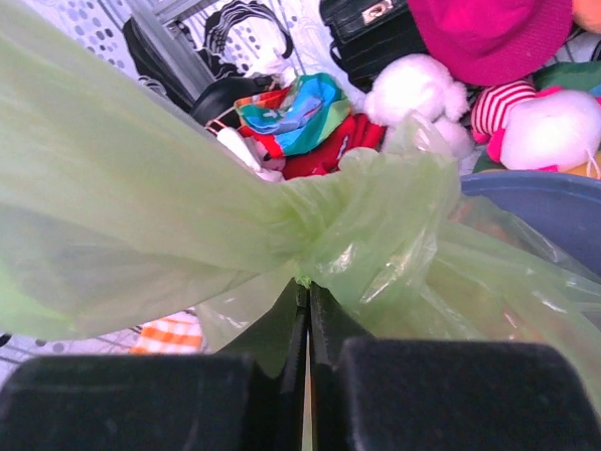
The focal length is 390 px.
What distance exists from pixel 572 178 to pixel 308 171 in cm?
45.1

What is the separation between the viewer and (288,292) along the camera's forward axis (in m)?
0.122

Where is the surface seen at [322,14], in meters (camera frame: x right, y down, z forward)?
(0.033, -0.318, 0.593)

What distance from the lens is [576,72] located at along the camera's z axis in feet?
1.795

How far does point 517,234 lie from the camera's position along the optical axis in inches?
9.64

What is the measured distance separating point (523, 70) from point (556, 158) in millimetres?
130

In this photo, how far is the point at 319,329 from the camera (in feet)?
0.300

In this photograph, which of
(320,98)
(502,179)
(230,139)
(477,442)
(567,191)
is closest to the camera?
(477,442)

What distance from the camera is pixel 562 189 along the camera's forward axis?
0.228 m

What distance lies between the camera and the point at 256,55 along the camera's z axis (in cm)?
77.1

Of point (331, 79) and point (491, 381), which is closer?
point (491, 381)

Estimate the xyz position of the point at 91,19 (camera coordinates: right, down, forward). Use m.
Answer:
(-0.361, -0.355, 0.681)

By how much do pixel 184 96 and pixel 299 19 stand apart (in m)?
0.302

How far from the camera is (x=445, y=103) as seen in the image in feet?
1.869

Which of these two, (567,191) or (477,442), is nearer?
(477,442)

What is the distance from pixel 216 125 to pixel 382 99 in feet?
0.926

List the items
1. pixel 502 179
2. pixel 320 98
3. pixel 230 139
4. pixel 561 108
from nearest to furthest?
pixel 502 179, pixel 561 108, pixel 230 139, pixel 320 98

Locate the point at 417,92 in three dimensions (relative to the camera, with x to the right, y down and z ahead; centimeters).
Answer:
(16.4, -18.7, 54.9)

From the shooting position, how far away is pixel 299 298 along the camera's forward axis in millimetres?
116

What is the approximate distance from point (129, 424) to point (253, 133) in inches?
26.40

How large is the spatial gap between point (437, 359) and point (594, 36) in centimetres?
71.1

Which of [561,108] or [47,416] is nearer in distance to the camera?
[47,416]

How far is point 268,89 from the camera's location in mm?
732
